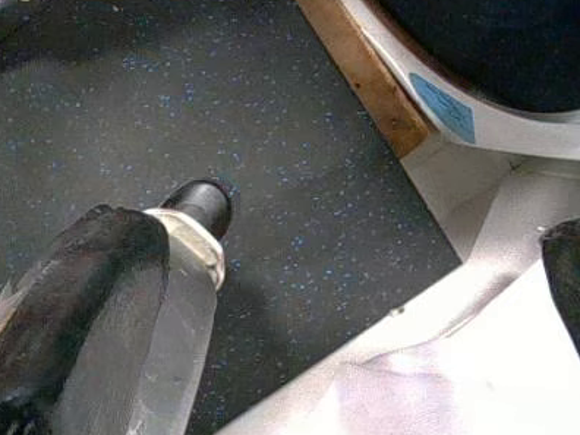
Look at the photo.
What's the depth of the spot at pixel x=43, y=213 in this frame in inches?
24.6 in

How far does the camera sit from the spot at pixel x=103, y=46 in inches?
23.6 in

How far does the dark speckled floor mat seen at x=147, y=81 sit from the spot at pixel x=523, y=199 in inches?
18.7 in

